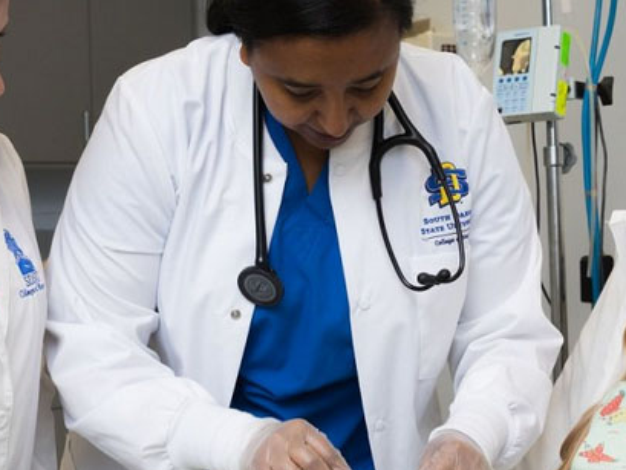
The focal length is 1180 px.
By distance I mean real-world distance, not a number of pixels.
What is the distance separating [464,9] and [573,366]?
1.01m

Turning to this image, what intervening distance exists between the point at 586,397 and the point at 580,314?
94 cm

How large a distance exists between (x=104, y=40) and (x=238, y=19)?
9.41 ft

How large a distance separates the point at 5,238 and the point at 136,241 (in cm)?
14

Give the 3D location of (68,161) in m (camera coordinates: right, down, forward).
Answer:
(-0.78, -0.24, 3.95)

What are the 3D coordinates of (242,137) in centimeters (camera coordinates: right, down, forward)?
(-8, -11, 138)

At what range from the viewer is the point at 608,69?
2.76 metres

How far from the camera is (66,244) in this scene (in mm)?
1374

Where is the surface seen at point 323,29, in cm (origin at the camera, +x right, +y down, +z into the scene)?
(1, -20, 116)

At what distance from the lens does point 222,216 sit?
4.44 ft

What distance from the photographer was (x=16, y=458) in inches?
50.2

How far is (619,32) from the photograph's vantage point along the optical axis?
286cm

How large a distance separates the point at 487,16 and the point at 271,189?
116cm

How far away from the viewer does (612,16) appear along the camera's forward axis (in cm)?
237

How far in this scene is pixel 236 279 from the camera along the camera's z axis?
133 centimetres

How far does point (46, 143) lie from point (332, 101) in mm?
2822

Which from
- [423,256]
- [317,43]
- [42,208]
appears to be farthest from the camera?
[42,208]

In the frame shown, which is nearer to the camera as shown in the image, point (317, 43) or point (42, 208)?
point (317, 43)

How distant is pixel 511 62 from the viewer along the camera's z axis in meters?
2.06

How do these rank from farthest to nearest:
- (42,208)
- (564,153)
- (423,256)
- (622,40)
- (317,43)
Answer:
(42,208), (622,40), (564,153), (423,256), (317,43)

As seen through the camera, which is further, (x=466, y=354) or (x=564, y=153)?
(x=564, y=153)

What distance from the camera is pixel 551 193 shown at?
2098 mm

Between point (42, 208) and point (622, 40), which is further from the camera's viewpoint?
point (42, 208)
